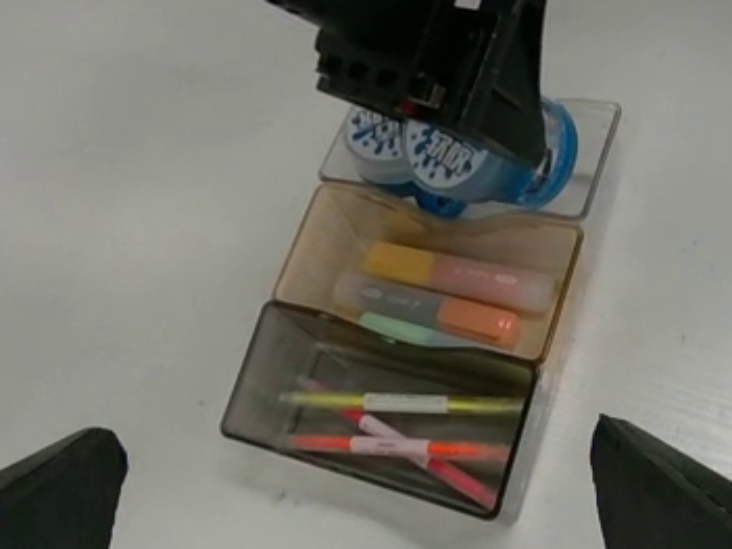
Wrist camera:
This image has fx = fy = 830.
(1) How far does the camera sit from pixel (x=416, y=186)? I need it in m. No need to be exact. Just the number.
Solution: 0.48
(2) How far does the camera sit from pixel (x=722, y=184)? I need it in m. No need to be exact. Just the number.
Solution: 0.48
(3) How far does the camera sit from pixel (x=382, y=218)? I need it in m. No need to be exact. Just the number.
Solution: 0.50
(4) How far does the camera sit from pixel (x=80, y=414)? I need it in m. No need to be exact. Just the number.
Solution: 0.56
